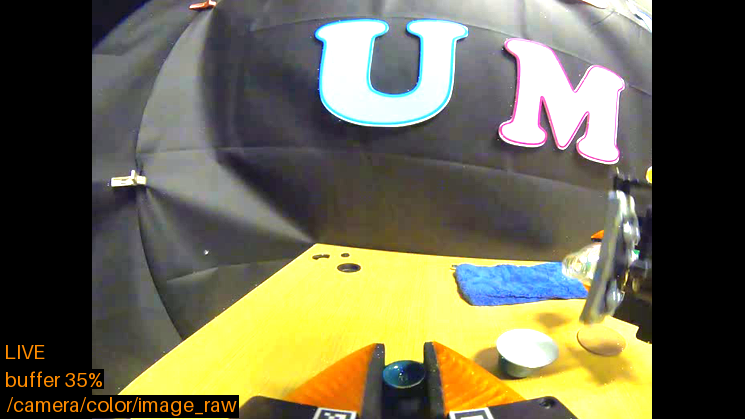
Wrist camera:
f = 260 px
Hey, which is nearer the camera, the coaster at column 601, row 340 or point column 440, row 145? the coaster at column 601, row 340
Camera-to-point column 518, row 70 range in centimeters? about 15 cm
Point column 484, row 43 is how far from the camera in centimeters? about 15 cm
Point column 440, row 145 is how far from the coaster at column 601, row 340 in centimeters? about 18 cm
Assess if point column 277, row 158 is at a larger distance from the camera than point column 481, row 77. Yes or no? yes
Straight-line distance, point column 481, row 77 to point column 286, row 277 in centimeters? about 22 cm
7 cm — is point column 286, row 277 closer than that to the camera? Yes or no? no
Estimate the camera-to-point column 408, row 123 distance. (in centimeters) about 18 cm
